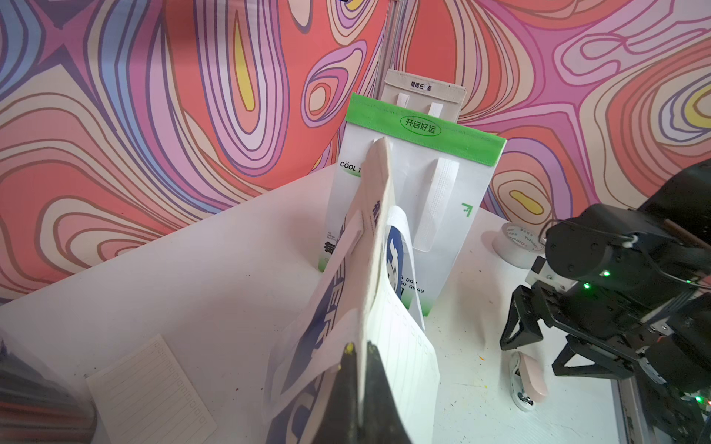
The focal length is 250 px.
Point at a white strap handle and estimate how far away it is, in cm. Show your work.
Position in the image: (448, 167)
Endpoints: (421, 251), (450, 159)
Apparent size = sqrt((450 - 421)^2 + (251 - 159)^2) = 96 px
True size ≈ 11.6 cm
Distance = focal length * true size / apparent size = 250 * 11.6 / 96 = 30.2 cm
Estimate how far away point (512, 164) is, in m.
0.68
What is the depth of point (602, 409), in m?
0.34
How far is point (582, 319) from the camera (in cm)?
28.6
